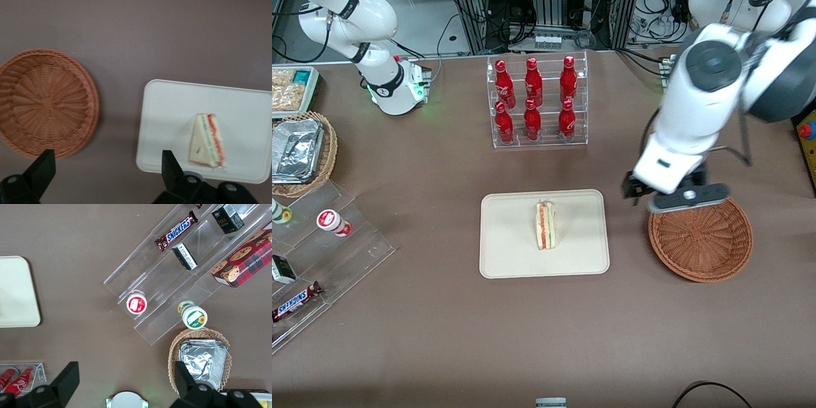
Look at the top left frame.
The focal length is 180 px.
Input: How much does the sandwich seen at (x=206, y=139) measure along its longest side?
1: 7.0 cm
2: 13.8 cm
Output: 2
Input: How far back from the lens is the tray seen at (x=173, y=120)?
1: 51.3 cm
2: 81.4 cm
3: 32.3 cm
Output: 1
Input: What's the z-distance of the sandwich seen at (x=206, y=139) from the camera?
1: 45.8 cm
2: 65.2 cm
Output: 1
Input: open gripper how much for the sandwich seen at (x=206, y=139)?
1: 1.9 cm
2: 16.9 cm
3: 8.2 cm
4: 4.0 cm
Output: 3
